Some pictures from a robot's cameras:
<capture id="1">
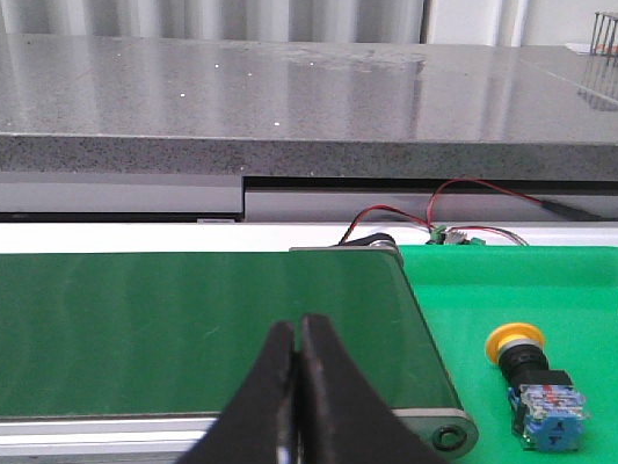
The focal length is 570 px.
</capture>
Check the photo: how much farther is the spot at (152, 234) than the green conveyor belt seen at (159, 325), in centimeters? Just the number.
23.5

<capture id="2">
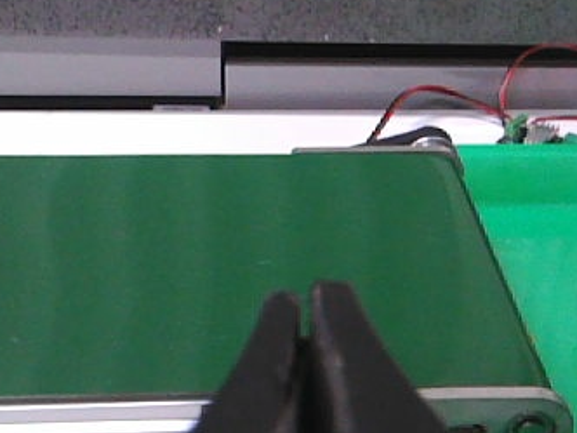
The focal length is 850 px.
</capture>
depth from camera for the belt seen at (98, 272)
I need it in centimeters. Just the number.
31.9

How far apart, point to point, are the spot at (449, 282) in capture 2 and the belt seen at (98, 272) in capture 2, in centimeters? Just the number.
12.9

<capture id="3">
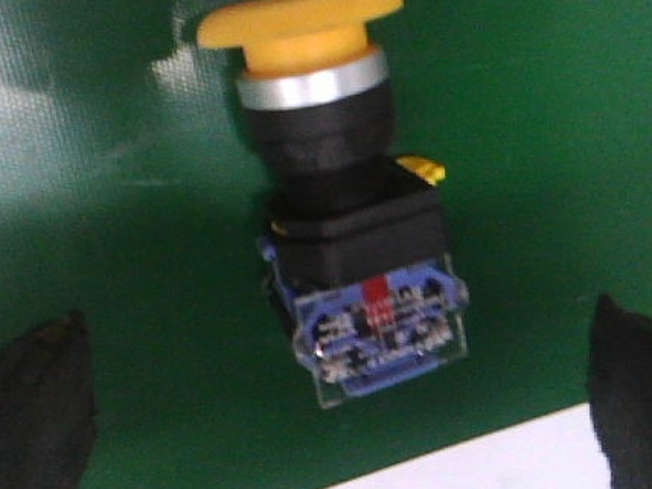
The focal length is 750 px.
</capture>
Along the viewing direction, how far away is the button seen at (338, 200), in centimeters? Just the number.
14.6

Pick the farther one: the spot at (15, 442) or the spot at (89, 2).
spot at (89, 2)

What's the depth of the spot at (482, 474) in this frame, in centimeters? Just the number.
27.5

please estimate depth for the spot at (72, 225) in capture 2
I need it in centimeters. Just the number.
34.5

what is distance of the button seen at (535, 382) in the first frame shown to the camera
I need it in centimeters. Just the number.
34.3

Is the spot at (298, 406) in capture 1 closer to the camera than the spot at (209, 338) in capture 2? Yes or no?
Yes

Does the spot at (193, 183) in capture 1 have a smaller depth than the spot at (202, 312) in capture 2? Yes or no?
No

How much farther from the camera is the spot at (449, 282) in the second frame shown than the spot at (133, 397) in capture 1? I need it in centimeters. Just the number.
4.6

